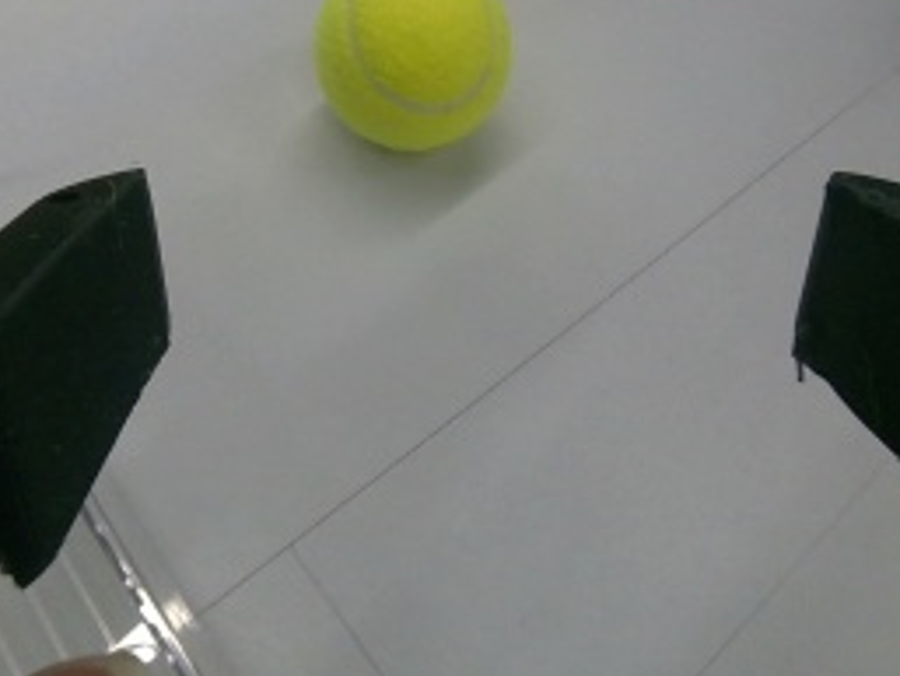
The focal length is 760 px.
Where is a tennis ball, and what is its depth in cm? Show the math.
Pixel: (411, 26)
Edge pixels: (316, 49), (509, 49)
Span in the image = 509 - 316 = 193 px
Real span: about 6.2 cm
Depth = focal length * real span / span in the image = 760 * 6.2 / 193 = 24.4 cm
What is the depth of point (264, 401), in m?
0.223
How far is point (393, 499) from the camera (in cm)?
21.1
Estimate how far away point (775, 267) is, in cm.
26.3
